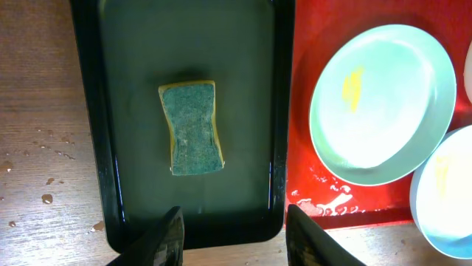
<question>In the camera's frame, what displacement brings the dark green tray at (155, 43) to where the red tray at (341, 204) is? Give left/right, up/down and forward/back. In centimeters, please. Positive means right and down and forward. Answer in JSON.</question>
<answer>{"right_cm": 22.4, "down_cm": 18.6, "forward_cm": 8.2}</answer>
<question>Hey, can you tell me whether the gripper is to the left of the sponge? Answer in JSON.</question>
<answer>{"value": false}</answer>
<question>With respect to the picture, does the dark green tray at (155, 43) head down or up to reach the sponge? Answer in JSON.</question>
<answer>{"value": "down"}</answer>
